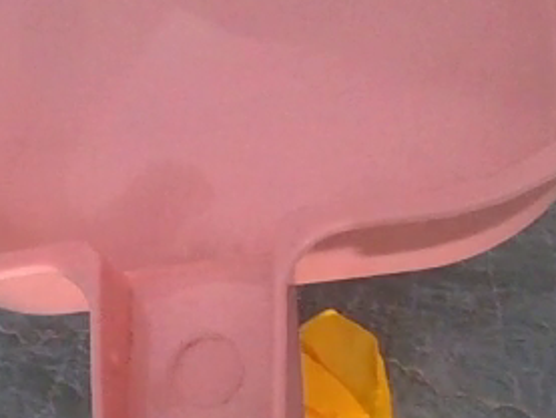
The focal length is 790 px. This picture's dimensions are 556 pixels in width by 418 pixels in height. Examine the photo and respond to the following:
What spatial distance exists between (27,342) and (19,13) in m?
0.101

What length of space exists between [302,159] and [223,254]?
2.2 cm

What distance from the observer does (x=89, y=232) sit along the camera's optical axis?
0.145 metres

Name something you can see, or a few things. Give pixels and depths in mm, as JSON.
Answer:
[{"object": "pink dustpan", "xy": [253, 27], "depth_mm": 154}, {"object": "orange scrap", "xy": [344, 410], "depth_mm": 200}]

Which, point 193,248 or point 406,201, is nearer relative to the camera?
point 406,201

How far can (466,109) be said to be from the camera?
14.1cm

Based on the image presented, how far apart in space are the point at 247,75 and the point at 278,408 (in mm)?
76

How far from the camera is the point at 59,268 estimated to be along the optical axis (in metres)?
0.103

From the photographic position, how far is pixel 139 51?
0.155 m

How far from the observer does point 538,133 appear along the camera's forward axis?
0.446ft

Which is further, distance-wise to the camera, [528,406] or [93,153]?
[528,406]

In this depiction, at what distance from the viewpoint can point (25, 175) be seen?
150mm

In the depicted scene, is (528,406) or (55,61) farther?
(528,406)

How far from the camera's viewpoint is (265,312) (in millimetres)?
104

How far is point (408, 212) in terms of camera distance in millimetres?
98

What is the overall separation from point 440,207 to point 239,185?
2.08 inches

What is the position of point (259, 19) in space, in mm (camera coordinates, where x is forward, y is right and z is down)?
(154, -4, -36)

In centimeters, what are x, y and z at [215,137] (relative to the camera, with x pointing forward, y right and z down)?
(14.7, -1.2, -1.3)
